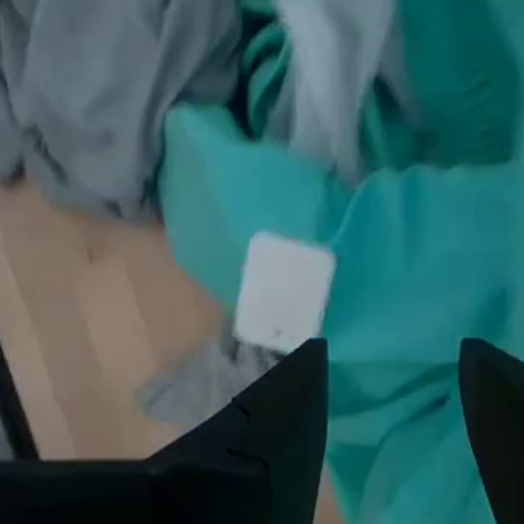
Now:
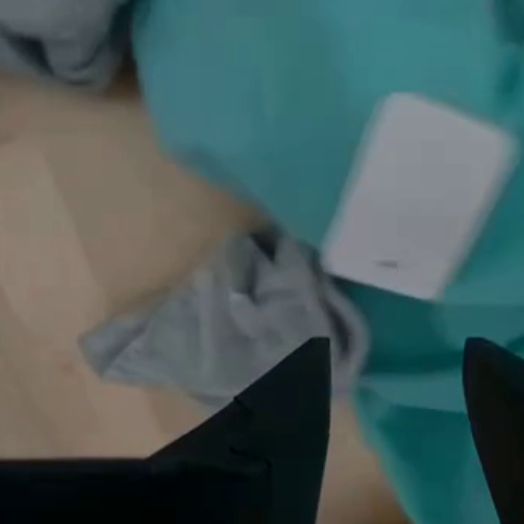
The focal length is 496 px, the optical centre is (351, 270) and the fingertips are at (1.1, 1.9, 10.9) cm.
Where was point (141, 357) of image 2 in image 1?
[171, 402]
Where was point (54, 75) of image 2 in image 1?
[124, 220]
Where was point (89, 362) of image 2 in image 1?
[141, 407]
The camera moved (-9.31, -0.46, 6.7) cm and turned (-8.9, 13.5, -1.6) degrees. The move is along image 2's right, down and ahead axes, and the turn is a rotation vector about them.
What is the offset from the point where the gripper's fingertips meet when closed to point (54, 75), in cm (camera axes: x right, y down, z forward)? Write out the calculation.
Same point in image 1: (124, 220)
Lens distortion: small
With the camera's turn undone = (124, 220) rotated by (8.9, -13.5, 1.6) degrees = (-46, 116)
Shift in x = -46 - 54 = -100 px
Pixels from centre = -46 - 351 = -397 px
Depth = (focal length * move right - pixels from centre * move ahead) / shift = (496 * (-9.31) - (-397) * 6.7) / (-100) = (-4617.76 - (-2659.9)) / (-100) = -1957.86 / (-100) = 19.6 cm
Right of the camera ≈ -11.9 cm
Down from the camera ≈ -7.8 cm
Offset = (right, down, depth) - fingertips = (-11.9, -7.8, 19.6) - (1.1, 1.9, 10.9) = (-13.0, -9.7, 8.7) cm
Is that point where the fingertips would close? no
